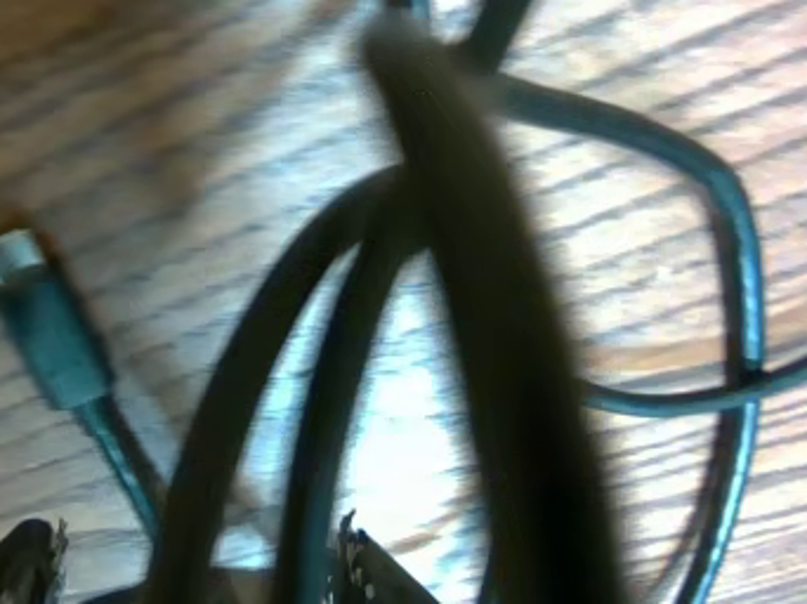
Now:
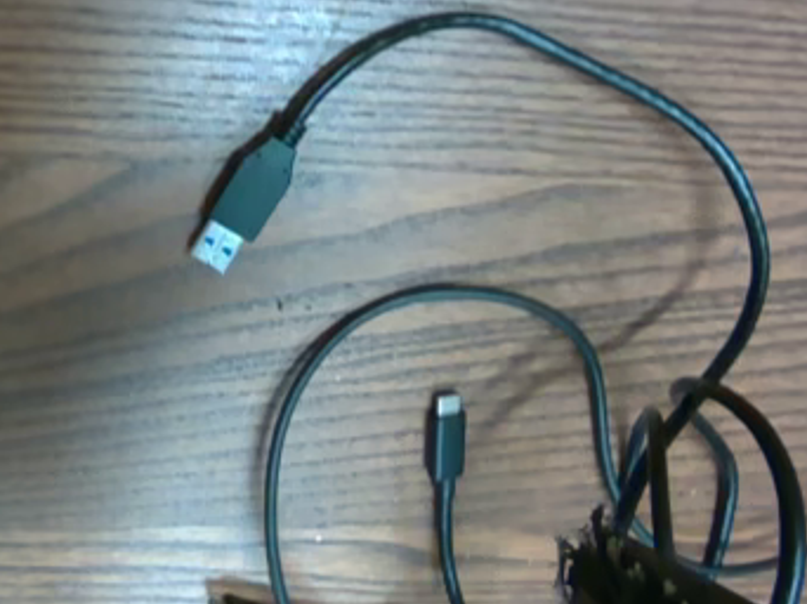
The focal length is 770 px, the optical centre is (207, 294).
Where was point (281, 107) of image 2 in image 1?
out of view
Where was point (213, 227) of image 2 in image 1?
out of view
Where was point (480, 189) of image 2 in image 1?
out of view
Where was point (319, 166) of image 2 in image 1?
out of view
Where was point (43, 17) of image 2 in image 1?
out of view
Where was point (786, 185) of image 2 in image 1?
out of view
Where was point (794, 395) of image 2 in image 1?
out of view
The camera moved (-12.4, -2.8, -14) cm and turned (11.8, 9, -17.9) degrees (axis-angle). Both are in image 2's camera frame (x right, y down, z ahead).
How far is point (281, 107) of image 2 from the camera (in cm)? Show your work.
In image 1: out of view, so can't triangulate
Estimated depth ~ 21.5 cm
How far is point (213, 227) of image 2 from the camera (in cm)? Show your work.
In image 1: out of view, so can't triangulate
Estimated depth ~ 21.7 cm
